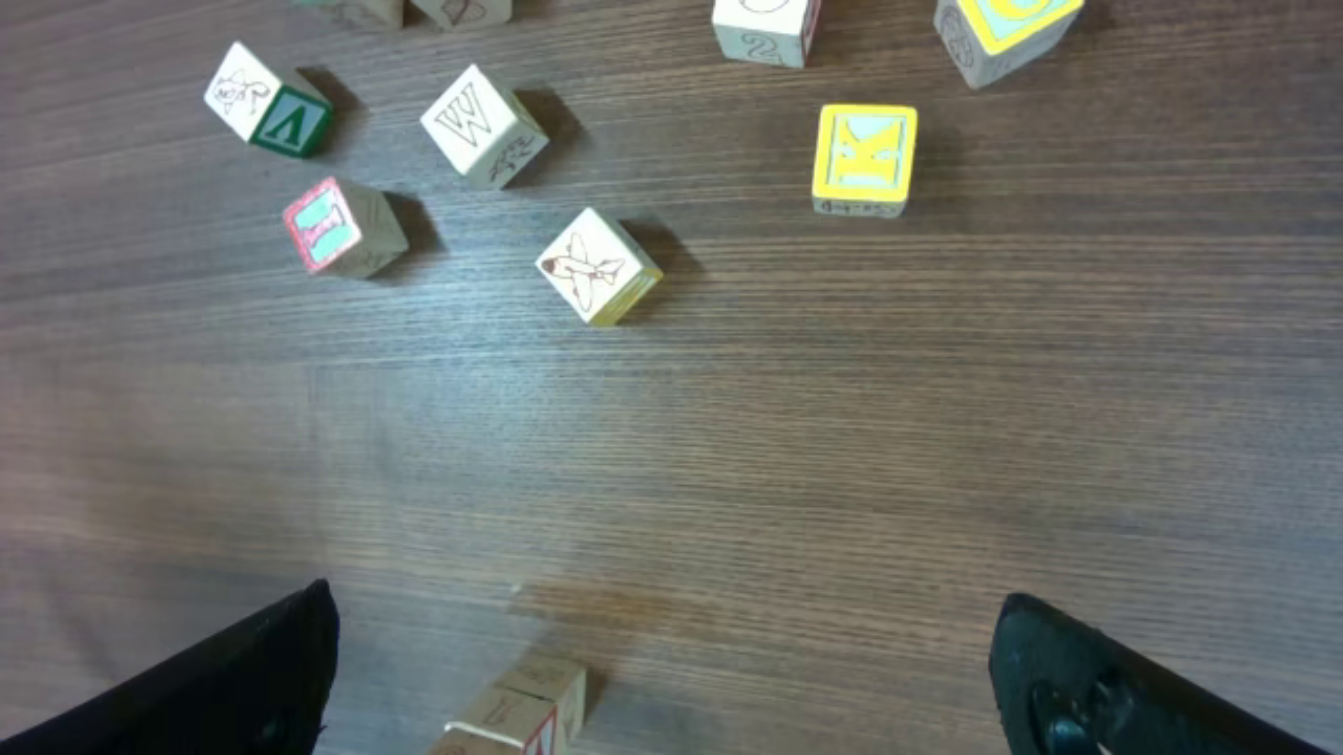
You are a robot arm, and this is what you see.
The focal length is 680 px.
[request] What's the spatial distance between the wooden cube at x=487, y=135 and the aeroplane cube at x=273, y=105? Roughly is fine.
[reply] 10 cm
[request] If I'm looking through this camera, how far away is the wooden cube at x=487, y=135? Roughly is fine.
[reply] 25 cm
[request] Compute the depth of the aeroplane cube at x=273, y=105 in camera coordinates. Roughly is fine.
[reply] 28 cm
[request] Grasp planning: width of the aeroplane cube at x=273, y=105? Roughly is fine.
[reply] 3 cm
